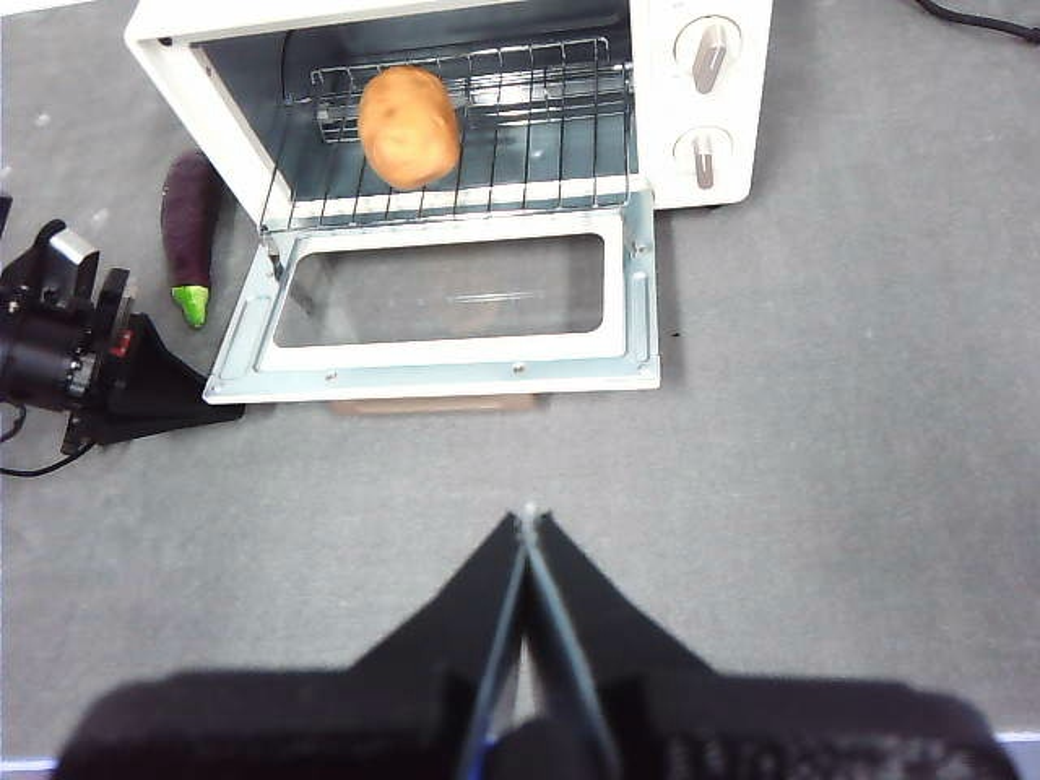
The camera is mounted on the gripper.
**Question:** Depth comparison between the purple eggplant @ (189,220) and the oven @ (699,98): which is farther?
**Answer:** The purple eggplant lies farther out.

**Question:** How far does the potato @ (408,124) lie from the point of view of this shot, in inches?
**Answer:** Estimated at 17.7 in.

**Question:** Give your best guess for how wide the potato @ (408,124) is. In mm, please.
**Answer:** I'd put it at 64 mm.

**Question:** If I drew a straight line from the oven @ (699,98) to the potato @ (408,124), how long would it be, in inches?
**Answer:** That's roughly 6.9 in.

